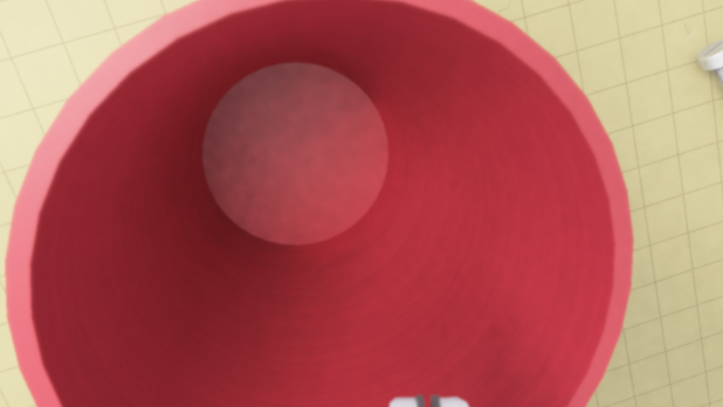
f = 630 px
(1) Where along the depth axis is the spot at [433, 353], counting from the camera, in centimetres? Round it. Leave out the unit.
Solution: 13
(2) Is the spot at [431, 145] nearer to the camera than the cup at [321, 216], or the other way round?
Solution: spot at [431, 145]
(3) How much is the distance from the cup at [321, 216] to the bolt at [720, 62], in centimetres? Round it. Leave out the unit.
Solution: 13
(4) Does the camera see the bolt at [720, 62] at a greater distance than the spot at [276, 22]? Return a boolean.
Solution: true
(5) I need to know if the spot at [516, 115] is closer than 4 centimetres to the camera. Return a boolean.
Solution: false
